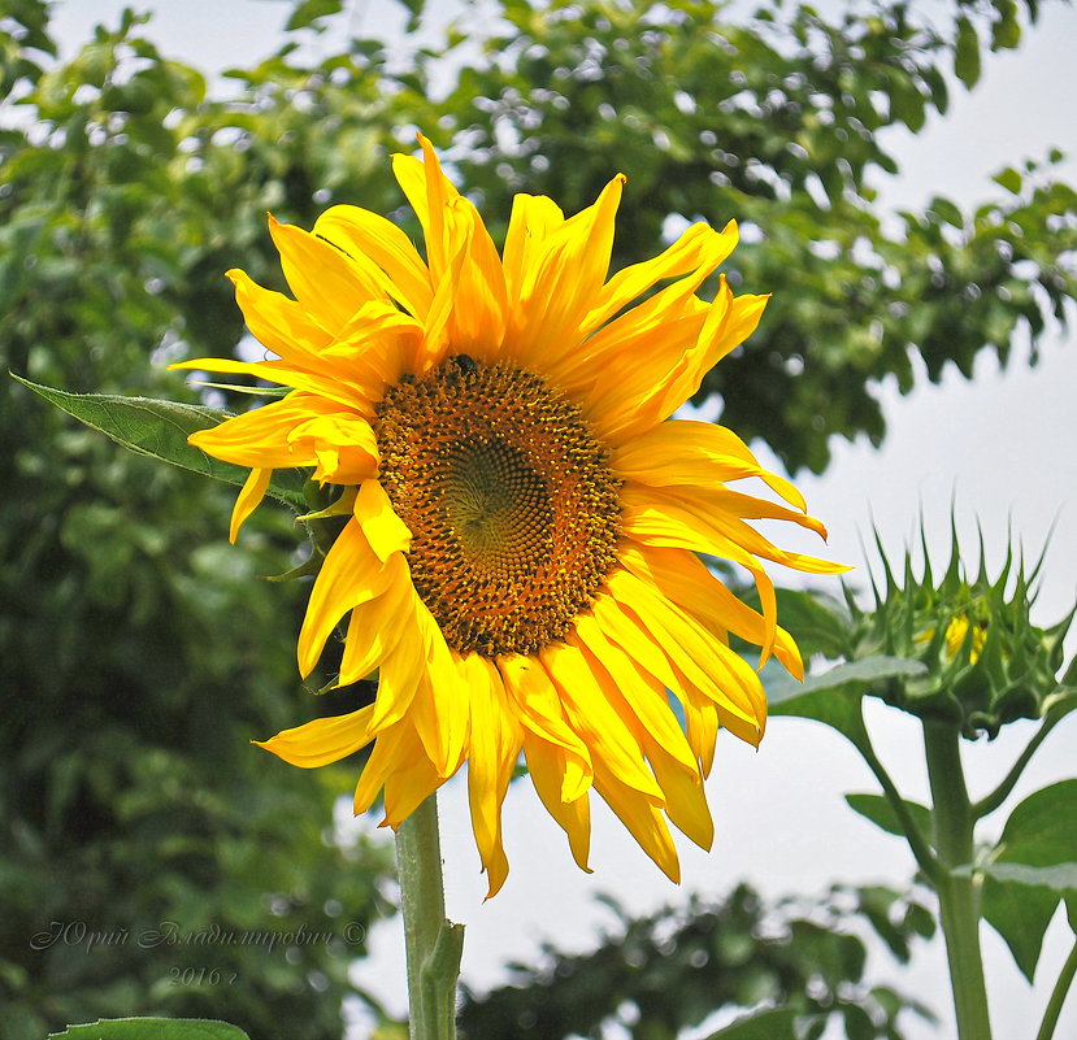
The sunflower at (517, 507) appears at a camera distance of seventy-five centimetres.
